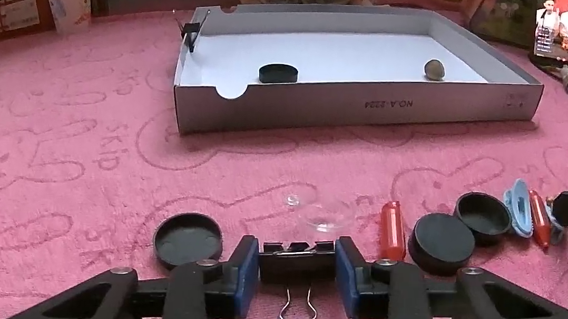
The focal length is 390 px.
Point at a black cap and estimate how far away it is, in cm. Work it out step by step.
Position in the image: (278, 72)
Endpoints: (258, 73), (297, 73)
Size in the image = 297 − 258 = 39 px
Physical size ≈ 3.4 cm
Distance = focal length × physical size ÷ size in the image = 390 × 3.4 ÷ 39 = 34.0 cm
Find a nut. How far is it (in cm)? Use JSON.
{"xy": [433, 70], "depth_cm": 36.3}
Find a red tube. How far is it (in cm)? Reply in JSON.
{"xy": [392, 228], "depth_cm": 18.7}
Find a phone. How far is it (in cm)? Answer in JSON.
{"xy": [558, 8], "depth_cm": 42.2}
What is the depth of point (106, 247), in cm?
17.8
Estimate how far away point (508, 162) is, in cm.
25.9
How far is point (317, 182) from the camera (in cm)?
23.1
